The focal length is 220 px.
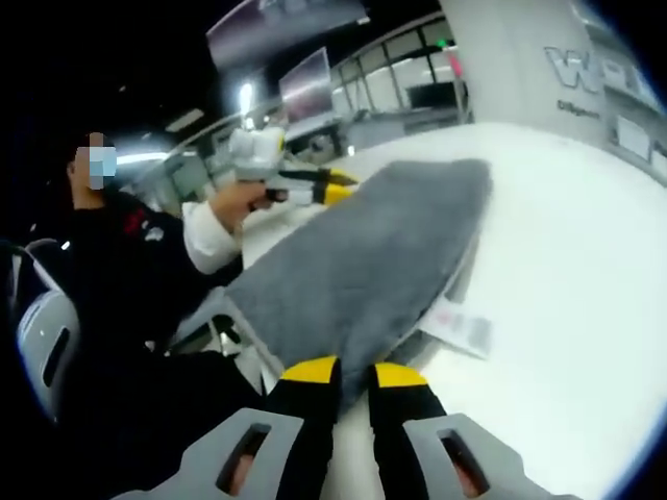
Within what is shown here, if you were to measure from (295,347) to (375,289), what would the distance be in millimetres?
61

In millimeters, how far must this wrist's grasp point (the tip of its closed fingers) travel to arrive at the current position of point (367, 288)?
39

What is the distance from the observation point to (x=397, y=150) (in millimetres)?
560

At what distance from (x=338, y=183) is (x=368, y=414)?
311 millimetres

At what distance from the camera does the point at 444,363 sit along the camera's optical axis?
0.370 feet

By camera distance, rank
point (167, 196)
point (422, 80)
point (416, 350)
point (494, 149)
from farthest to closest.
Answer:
point (167, 196)
point (422, 80)
point (494, 149)
point (416, 350)

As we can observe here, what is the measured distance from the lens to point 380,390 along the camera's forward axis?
3.03 inches

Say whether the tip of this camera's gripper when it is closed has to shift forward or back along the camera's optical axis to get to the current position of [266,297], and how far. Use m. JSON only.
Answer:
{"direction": "forward", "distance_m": 0.024}

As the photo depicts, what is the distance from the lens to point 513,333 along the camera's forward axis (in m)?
0.108

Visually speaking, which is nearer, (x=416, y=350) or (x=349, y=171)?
(x=416, y=350)

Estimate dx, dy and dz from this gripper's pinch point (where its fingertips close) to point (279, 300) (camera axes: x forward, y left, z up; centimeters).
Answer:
(1.9, 5.9, 2.7)

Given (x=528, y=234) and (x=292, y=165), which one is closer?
(x=528, y=234)

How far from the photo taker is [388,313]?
12.2cm

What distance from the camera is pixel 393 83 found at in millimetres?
3148

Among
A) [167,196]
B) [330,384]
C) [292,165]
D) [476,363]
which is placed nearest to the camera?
[330,384]

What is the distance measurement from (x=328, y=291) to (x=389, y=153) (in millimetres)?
518

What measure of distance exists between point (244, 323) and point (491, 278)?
19.1cm

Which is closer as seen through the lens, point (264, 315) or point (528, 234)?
point (264, 315)

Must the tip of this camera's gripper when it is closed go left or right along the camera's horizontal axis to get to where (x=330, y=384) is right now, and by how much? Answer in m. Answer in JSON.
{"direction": "left", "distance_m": 0.019}

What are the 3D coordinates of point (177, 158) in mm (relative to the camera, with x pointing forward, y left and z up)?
(3059, 3379, 2009)

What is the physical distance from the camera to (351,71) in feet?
11.831

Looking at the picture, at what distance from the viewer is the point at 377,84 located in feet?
11.244

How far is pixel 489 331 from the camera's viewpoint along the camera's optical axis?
4.60 inches

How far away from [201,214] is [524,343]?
399 millimetres

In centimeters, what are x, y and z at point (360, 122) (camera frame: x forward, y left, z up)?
(225.3, -14.3, 163.2)

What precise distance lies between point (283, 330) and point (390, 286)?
0.073 meters

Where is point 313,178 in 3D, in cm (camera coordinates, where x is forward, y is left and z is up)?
(31.1, 5.2, 12.1)
